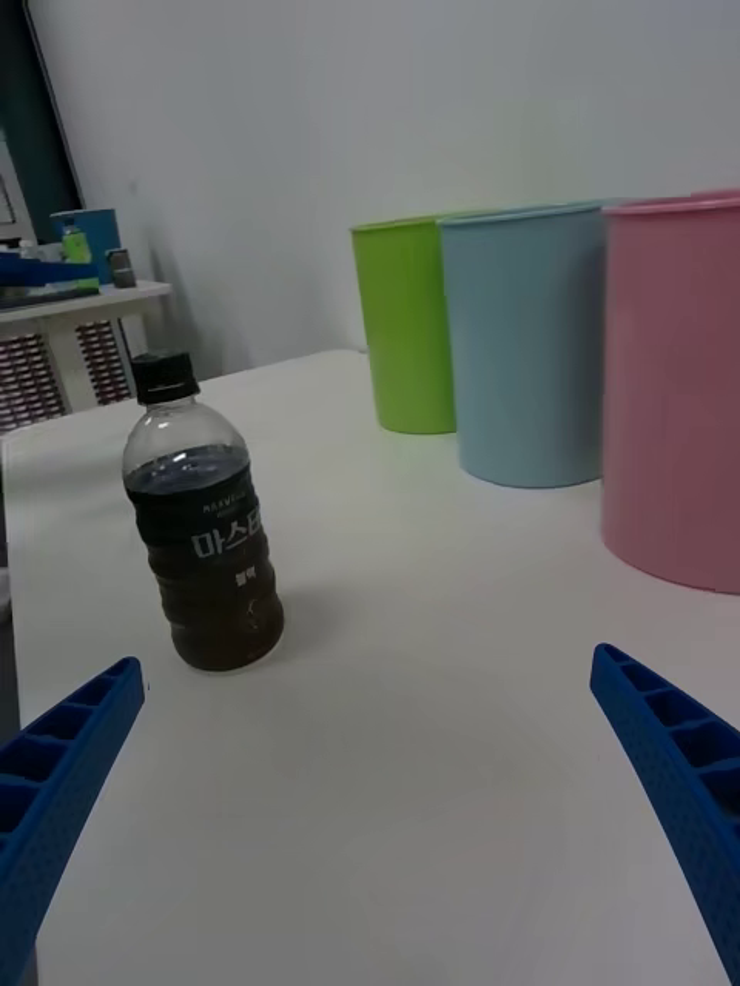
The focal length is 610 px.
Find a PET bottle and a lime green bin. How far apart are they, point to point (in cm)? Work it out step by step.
PET bottle: pixel (204, 515), depth ≈ 31.1 cm
Lime green bin: pixel (406, 321), depth ≈ 62.8 cm
Gap across the image ≈ 22.9 cm
Depth gap = 62.8 − 31.1 = 31.7 cm
Straight-line distance = √(gap across the image² + depth gap²) = √(22.9² + 31.7²) = 39.1 cm
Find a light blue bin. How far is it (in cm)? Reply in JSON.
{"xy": [526, 339], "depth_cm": 47.1}
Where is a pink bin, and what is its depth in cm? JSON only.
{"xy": [679, 385], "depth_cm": 33.3}
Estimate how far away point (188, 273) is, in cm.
190.7
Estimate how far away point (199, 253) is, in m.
1.749
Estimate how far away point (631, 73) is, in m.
0.529
